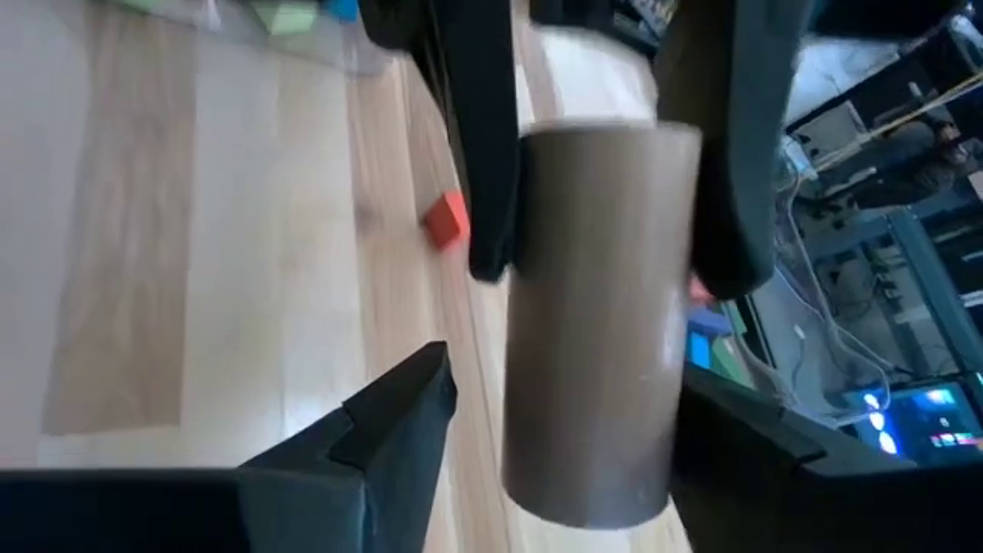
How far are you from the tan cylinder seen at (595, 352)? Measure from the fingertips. 4 cm.
